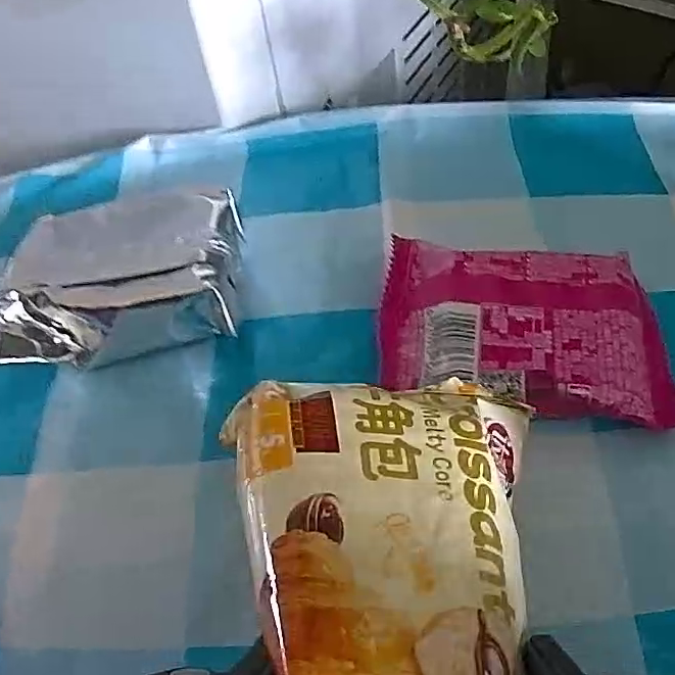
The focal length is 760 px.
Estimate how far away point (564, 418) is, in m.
0.214
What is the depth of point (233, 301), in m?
0.230
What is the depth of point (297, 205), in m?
0.275
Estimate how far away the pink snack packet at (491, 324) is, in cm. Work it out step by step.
Real size ≈ 8.6 cm
Edges: (379, 311), (663, 345)
Size in pixels = √((663 - 379)² + (345 - 311)²) = 286 px
Depth = focal length × real size / size in pixels = 760 × 8.6 / 286 = 22.9 cm
